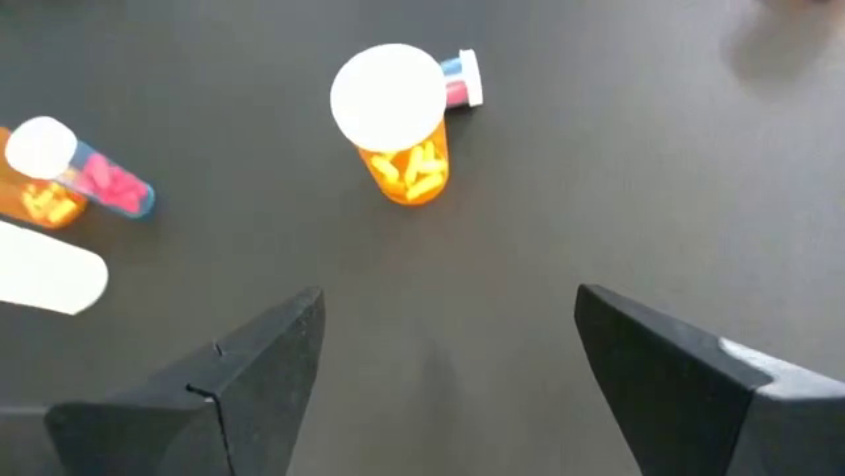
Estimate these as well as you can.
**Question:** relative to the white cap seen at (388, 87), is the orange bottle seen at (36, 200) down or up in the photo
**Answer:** down

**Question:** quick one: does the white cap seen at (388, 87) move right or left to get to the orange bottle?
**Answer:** left

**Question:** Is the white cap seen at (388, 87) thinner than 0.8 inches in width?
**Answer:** no

